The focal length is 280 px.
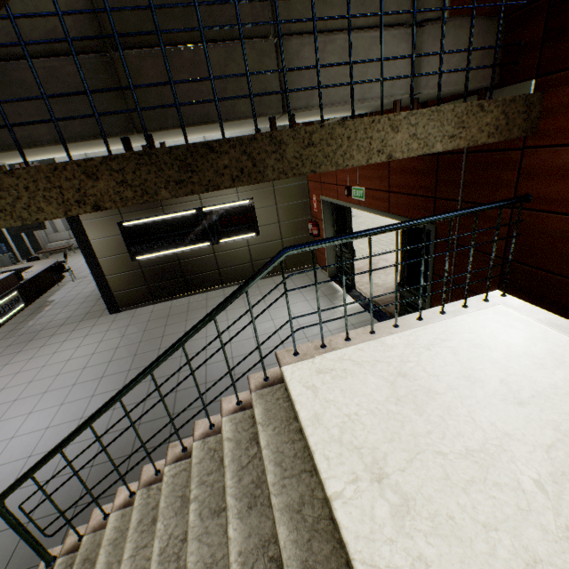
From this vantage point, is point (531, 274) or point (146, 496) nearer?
point (146, 496)

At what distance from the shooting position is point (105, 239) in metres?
7.34

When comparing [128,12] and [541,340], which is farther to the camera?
[541,340]

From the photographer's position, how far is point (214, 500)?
2.01 metres

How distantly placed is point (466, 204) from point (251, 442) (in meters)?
3.20

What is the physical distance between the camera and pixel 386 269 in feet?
26.4

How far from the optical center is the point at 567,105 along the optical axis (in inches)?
81.6

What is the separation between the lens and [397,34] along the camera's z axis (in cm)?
211

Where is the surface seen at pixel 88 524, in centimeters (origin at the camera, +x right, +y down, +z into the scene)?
(-182, 223, 264)

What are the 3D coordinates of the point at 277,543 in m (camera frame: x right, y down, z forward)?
(-0.04, 1.45, 1.59)

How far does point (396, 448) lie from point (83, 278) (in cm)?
1345

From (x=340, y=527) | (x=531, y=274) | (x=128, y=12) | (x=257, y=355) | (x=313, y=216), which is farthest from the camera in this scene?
(x=313, y=216)

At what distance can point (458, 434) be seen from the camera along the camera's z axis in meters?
1.64

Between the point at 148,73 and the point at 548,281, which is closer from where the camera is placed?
the point at 148,73

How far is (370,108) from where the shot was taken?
2666mm

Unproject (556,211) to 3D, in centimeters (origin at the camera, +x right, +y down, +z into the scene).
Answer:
(220, -59, 229)

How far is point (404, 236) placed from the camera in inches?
185

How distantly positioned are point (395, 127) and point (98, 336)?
25.3 feet

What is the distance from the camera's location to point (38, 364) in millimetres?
6262

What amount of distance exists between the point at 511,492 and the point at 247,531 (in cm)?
141

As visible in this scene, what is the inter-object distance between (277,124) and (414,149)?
1.29 metres

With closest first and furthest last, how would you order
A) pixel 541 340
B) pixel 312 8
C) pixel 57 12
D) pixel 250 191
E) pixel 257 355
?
pixel 57 12, pixel 312 8, pixel 541 340, pixel 257 355, pixel 250 191

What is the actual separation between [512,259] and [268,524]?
3031 millimetres
